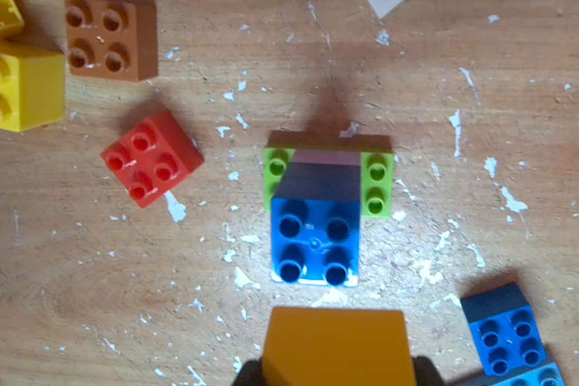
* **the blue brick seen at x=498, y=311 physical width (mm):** 31
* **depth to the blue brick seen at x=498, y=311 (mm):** 202
